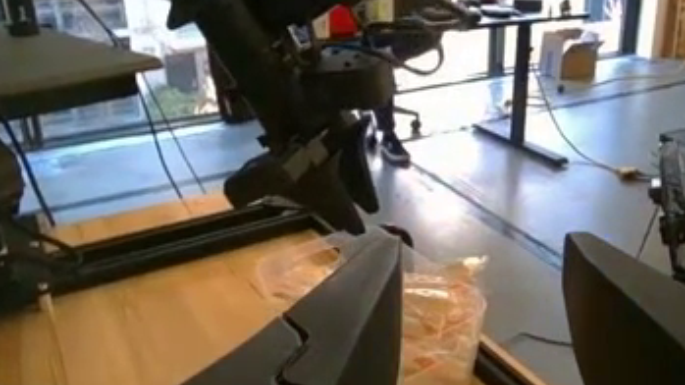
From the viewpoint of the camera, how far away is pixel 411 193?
9.794 ft

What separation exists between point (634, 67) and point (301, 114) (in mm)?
5129

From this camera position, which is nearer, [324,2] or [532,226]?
[324,2]

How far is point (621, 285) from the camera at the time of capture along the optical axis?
79 millimetres

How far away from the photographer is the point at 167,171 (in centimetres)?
321.0

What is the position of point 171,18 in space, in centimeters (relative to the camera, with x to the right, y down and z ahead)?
(-12.3, -12.7, 47.6)

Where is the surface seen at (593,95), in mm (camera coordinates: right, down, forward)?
(1791, -690, 4301)

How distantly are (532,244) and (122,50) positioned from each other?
1.777 m

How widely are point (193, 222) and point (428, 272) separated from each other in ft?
1.295

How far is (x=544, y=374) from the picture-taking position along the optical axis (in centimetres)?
179.6

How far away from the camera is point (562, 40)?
436.9 centimetres

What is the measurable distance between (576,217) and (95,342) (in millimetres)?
2382

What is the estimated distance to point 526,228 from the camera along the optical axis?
2.596 m

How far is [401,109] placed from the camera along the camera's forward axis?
3.714m

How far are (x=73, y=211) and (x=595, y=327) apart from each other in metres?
3.028

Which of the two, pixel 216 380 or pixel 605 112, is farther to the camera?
pixel 605 112

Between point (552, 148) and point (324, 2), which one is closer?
point (324, 2)

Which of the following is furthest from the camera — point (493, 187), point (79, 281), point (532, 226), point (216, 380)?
point (493, 187)

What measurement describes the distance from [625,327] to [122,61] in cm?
116.5

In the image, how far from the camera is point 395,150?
3.369 m

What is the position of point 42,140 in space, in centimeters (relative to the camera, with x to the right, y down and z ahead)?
(-158.4, -28.8, 362.5)

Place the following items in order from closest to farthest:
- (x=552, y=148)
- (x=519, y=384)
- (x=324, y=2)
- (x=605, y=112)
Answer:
(x=324, y=2), (x=519, y=384), (x=552, y=148), (x=605, y=112)

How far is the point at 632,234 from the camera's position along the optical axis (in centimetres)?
250.4
